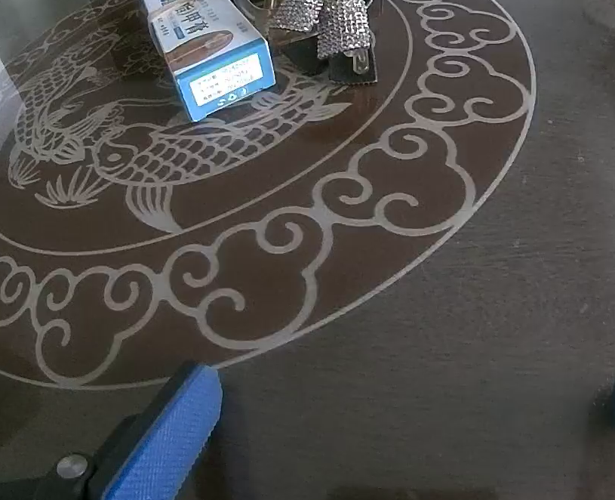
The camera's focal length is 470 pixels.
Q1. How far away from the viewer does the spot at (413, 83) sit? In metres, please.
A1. Its depth is about 0.18m.

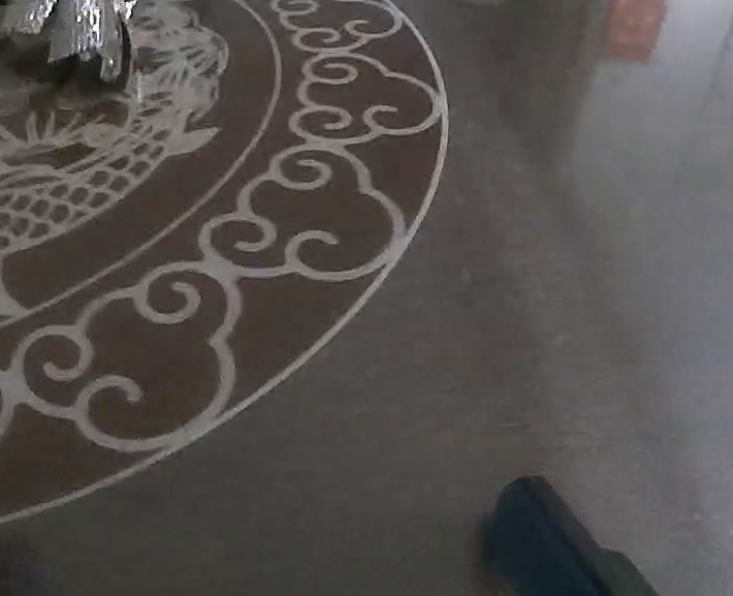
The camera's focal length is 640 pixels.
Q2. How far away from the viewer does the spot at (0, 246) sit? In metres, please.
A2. Its depth is about 0.15m.

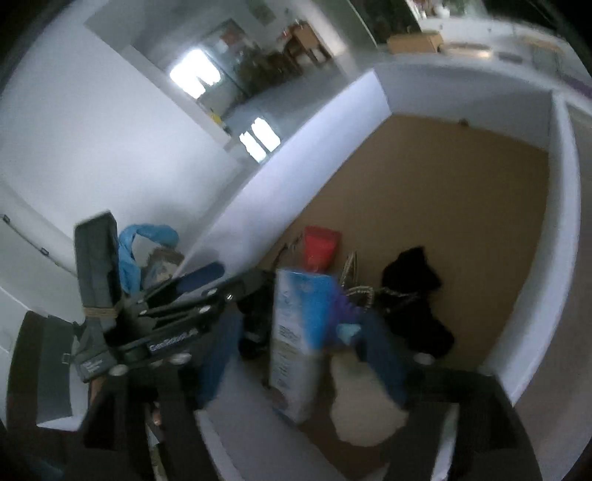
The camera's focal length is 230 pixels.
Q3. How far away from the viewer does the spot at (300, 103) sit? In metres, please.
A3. Its depth is about 2.09m.

